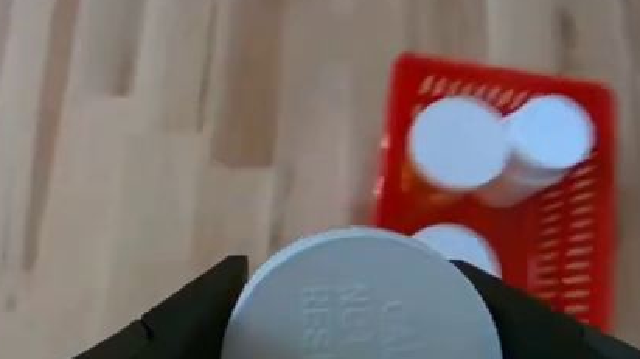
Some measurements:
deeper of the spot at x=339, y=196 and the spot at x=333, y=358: the spot at x=339, y=196
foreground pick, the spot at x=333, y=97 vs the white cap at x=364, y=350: the white cap at x=364, y=350
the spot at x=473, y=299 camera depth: 0.078m
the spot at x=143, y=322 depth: 0.072m
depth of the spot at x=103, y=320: 0.275m
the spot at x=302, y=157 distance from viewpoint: 0.304m
